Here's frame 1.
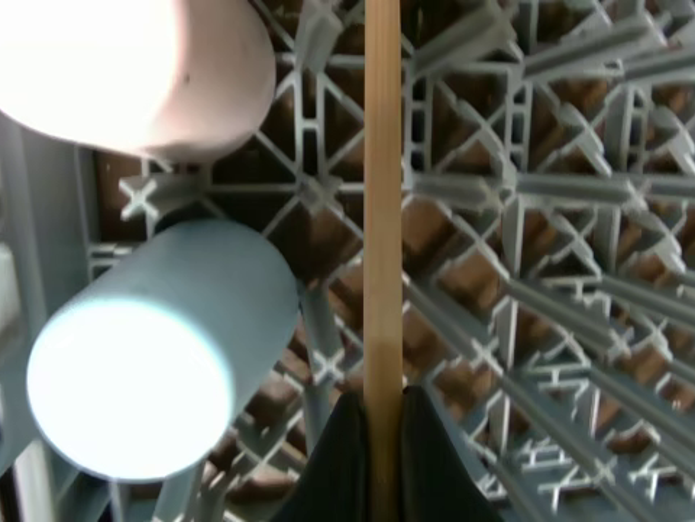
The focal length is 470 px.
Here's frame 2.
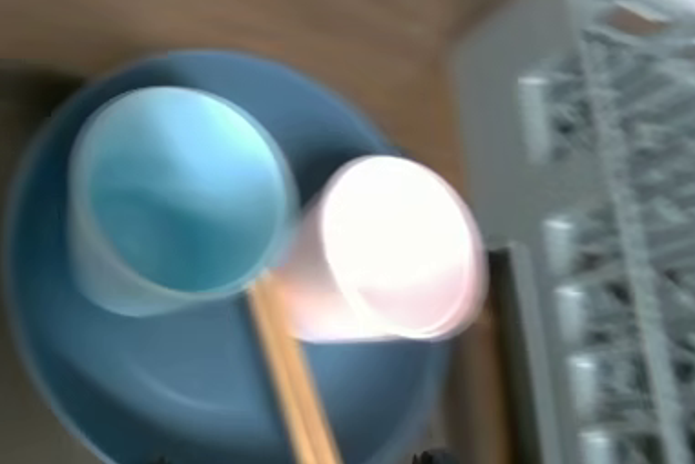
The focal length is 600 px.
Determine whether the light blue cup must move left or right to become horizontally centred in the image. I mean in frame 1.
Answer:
Right
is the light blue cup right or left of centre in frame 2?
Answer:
Left
